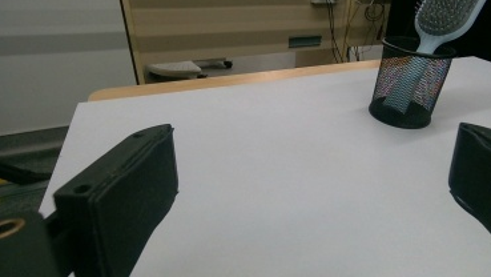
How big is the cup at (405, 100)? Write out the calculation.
Real span: about 9.7 cm
Edge pixels: (399, 127), (417, 52)
Apparent span = sqrt((417 - 399)^2 + (127 - 52)^2) = 77 px
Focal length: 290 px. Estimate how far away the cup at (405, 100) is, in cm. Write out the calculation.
Distance = focal length * real span / apparent span = 290 * 9.7 / 77 = 36.5 cm
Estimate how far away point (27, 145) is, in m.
1.270
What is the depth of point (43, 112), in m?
1.241
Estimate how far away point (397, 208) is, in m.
0.247
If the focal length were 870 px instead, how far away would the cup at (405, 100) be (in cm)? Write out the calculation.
Distance = focal length * real span / apparent span = 870 * 9.7 / 77 = 109.6 cm
